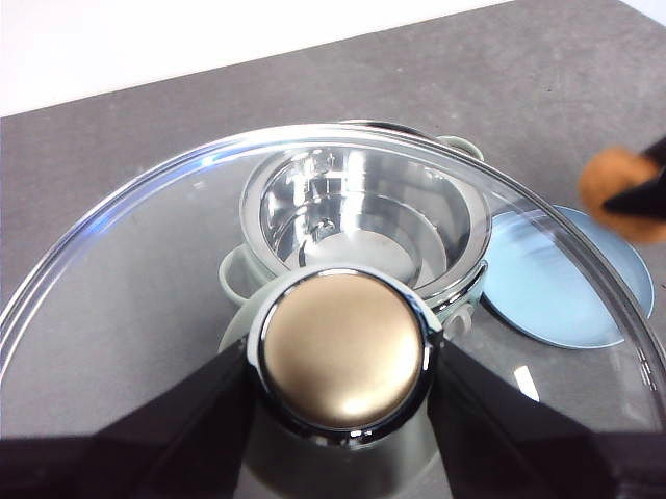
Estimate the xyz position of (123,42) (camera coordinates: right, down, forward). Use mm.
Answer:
(-327, -314, 714)

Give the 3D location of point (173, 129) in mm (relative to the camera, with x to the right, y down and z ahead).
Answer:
(-254, -184, 720)

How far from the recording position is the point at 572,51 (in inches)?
34.45

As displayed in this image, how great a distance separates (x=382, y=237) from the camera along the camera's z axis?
1.524 feet

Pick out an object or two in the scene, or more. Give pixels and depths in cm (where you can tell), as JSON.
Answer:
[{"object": "glass lid", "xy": [134, 281]}, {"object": "plate", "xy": [552, 285], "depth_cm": 54.9}]

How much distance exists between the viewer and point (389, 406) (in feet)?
0.322

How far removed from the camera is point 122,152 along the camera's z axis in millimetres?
685

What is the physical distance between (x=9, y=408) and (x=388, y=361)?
1.635 ft

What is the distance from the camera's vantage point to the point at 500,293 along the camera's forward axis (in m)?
0.537

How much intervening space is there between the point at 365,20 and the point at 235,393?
928mm

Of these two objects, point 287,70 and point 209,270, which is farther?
point 287,70

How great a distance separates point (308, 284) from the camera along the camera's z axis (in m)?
0.113

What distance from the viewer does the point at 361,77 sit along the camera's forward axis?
815mm

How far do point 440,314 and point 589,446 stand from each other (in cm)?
35.6

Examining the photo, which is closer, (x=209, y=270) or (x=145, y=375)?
(x=145, y=375)

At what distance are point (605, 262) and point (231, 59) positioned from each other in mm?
795

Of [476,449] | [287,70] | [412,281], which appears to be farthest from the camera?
[287,70]

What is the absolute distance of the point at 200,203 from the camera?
2.036 feet
